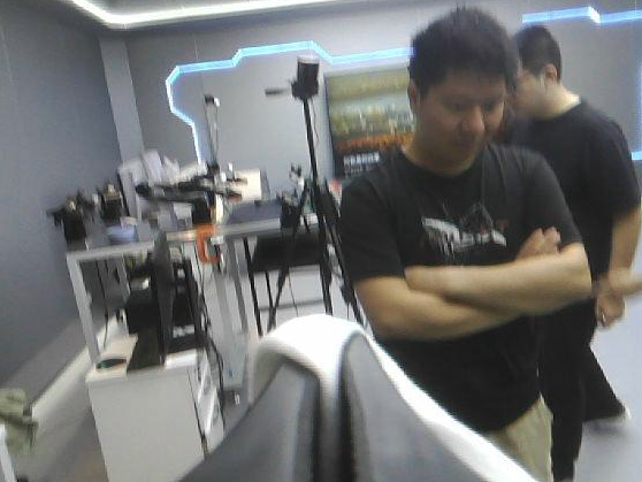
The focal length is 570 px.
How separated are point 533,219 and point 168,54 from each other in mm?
4462

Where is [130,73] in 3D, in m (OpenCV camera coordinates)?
(-1.623, -1.437, 4.862)

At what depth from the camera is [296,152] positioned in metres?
4.93

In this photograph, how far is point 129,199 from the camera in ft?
10.62

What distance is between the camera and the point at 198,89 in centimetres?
484.7

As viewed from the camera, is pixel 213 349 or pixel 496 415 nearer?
pixel 496 415

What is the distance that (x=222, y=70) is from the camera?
480.1 centimetres

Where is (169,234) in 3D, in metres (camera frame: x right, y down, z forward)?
(-0.709, -0.033, 2.682)

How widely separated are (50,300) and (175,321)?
5.501ft

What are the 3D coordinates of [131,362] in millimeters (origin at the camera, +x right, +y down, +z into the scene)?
(-731, 472, 2238)

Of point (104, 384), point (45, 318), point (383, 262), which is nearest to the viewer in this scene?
point (383, 262)

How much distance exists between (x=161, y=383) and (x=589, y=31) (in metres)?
4.37

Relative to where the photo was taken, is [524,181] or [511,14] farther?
[511,14]

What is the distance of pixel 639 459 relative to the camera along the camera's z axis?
207.2 cm

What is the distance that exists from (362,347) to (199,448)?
2.36m

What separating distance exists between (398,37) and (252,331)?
2.74m

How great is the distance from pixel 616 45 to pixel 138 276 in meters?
4.16

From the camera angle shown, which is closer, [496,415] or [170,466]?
[496,415]

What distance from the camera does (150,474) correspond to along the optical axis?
7.531 ft

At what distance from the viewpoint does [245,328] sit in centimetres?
349.9

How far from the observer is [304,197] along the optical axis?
2159mm

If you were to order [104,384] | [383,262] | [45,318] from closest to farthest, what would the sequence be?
1. [383,262]
2. [104,384]
3. [45,318]

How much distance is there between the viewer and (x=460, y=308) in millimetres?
870
